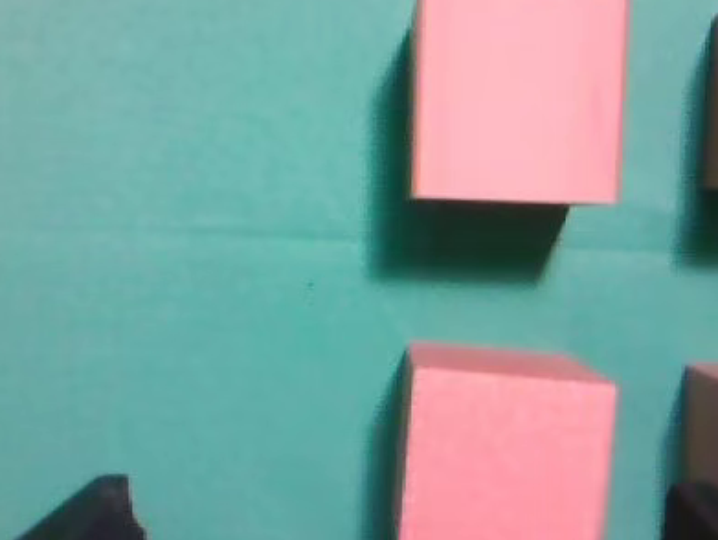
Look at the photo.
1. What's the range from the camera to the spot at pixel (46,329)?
Estimated at 16.4cm.
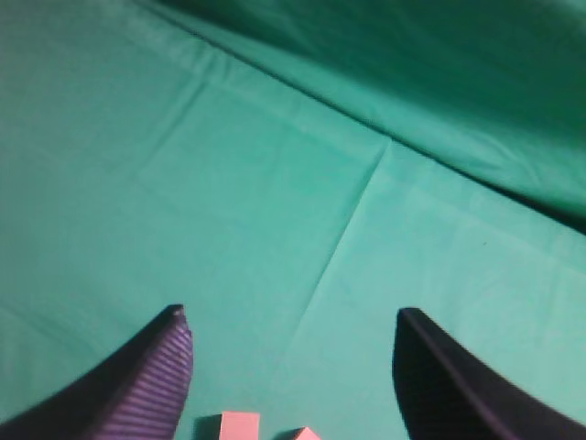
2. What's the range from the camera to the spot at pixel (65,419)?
Estimated at 6.8cm.
